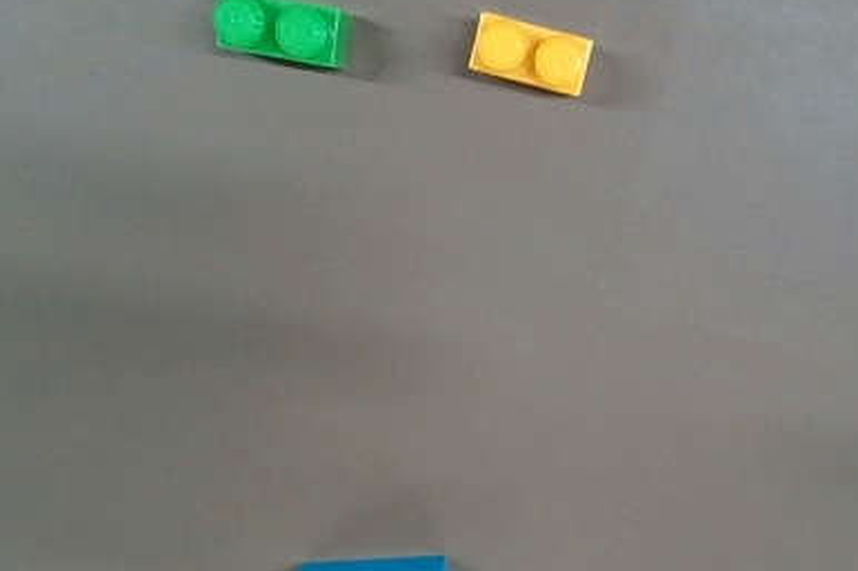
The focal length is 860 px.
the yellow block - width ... 3 cm.
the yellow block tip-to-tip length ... 6 cm.
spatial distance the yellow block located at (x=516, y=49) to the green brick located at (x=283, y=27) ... 12 cm.
